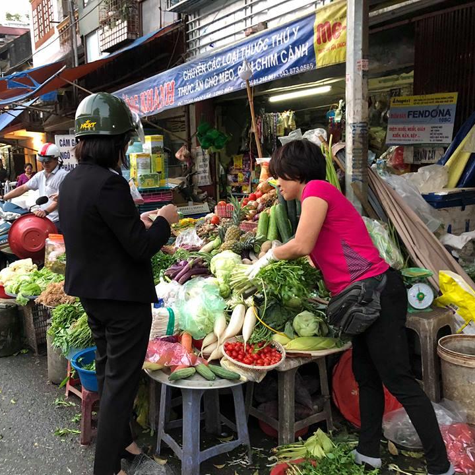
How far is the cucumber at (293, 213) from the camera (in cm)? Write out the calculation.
Endpoints: (290, 200), (295, 229)
Actual size ≈ 26.4 cm
Apparent size = √((295 − 290)² + (229 − 200)²) = 29 px
Focal length ≈ 460 px
Distance from the camera = focal length × actual size ÷ apparent size = 460 × 26.4 ÷ 29 = 418.8 cm
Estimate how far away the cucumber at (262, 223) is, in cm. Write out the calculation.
Endpoints: (264, 210), (261, 236)
Actual size ≈ 25.3 cm
Apparent size = √((264 − 261)² + (236 − 210)²) = 26 px
Distance from the camera = focal length × actual size ÷ apparent size = 460 × 25.3 ÷ 26 = 447.6 cm
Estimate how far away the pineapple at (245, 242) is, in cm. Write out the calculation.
Endpoints: (235, 252), (255, 235)
Actual size ≈ 25.0 cm
Apparent size = √((255 − 235)² + (252 − 235)²) = 26 px
Distance from the camera = focal length × actual size ÷ apparent size = 460 × 25.0 ÷ 26 = 442.3 cm
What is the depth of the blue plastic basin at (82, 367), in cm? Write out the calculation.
Endpoints: (88, 347), (91, 392)
Actual size ≈ 31.9 cm
Apparent size = √((91 − 88)² + (392 − 347)²) = 45 px
Distance from the camera = focal length × actual size ÷ apparent size = 460 × 31.9 ÷ 45 = 326.1 cm
